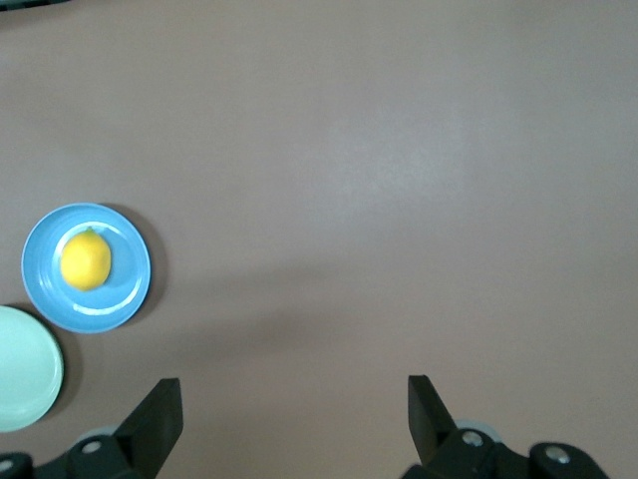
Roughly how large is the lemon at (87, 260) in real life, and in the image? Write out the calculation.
Physical size ~ 7.5 cm
Opposite edges: (66, 281), (105, 243)
Size in pixels = sqrt((105 - 66)**2 + (281 - 243)**2) = 54 px
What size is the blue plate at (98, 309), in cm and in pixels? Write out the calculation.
Physical size ~ 19.7 cm
Opposite edges: (86, 204), (86, 332)
Size in pixels = 332 - 204 = 128 px
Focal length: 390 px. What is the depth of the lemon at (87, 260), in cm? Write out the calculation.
Distance = focal length * physical size / size in pixels = 390 * 7.5 / 54 = 54.2 cm
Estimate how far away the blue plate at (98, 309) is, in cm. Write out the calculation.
Distance = focal length * physical size / size in pixels = 390 * 19.7 / 128 = 60.0 cm
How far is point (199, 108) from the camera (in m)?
0.578
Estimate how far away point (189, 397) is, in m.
0.614
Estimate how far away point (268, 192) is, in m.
0.584
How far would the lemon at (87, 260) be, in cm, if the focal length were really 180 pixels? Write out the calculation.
Distance = focal length * physical size / size in pixels = 180 * 7.5 / 54 = 25.0 cm
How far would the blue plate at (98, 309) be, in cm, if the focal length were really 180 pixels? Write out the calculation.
Distance = focal length * physical size / size in pixels = 180 * 19.7 / 128 = 27.7 cm
